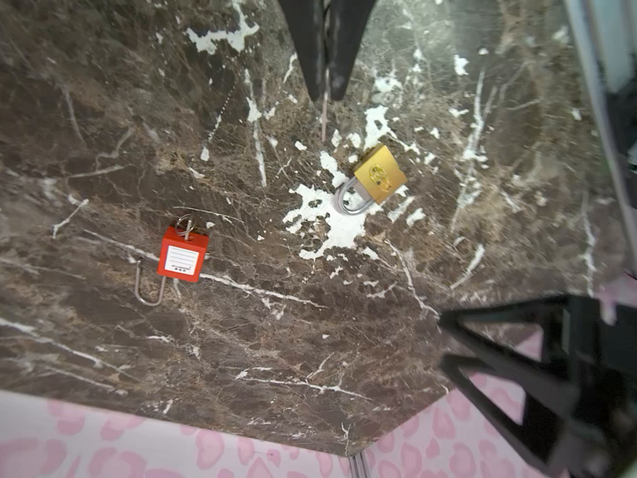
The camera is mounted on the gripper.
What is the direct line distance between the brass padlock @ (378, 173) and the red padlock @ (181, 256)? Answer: approximately 21.0 cm
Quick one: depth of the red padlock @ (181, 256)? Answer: approximately 27.2 cm
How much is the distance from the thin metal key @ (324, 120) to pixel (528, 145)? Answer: approximately 23.6 cm
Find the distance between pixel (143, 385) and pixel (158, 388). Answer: approximately 2.1 cm
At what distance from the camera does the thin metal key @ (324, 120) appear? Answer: approximately 24.2 cm
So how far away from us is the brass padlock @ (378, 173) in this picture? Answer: approximately 26.1 cm
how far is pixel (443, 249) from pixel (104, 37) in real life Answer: approximately 38.4 cm
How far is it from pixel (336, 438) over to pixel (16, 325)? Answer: approximately 57.4 cm
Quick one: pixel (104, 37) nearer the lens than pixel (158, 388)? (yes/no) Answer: yes
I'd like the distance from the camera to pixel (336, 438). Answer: approximately 59.8 cm
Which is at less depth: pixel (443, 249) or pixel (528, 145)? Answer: pixel (528, 145)
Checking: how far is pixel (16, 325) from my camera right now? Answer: approximately 31.0 cm
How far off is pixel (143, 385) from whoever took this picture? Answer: approximately 39.7 cm
